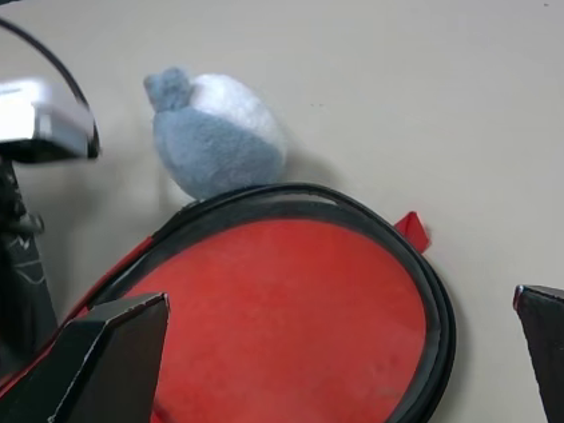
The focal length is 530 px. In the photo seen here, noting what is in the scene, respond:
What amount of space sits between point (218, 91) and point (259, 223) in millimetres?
85

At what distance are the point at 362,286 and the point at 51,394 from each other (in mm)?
230

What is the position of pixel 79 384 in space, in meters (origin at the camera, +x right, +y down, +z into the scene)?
(-0.025, 0.022, 0.063)

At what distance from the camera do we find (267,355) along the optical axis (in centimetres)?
25.5

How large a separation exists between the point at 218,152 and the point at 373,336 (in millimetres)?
148

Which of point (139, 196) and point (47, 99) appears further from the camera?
point (139, 196)

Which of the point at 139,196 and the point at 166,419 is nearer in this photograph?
the point at 166,419

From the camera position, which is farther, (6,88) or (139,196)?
(139,196)

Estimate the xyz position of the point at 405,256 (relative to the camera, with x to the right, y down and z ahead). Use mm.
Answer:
(68, 25, 288)

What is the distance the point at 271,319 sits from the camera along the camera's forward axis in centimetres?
27.1

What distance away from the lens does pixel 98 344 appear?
0.07 meters

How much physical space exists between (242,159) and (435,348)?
0.16 m

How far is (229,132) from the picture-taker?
326mm

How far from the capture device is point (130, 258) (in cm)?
31.2

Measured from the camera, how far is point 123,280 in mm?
304

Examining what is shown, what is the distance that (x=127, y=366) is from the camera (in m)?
0.08

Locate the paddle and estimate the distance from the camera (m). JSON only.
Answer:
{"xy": [288, 342], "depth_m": 0.259}

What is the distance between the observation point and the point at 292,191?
1.087 ft
